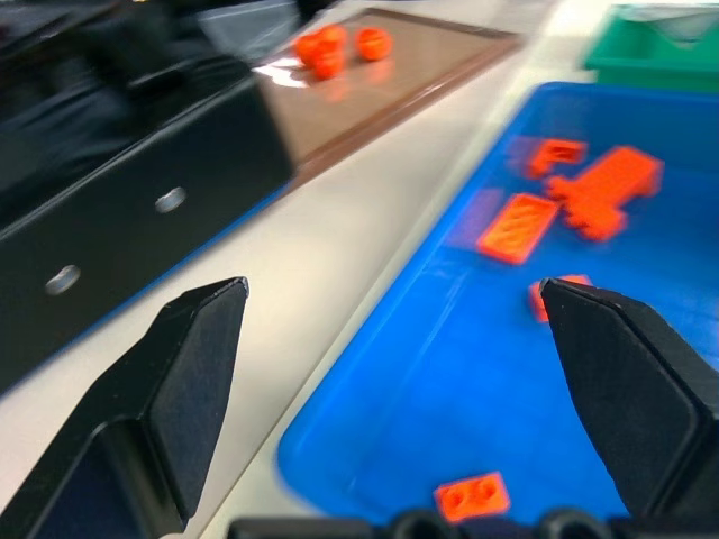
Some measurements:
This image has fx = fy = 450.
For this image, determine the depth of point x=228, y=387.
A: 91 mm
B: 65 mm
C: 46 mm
A
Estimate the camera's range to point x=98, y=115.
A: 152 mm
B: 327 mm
B
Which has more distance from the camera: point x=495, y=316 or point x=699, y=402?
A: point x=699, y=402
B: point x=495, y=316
B
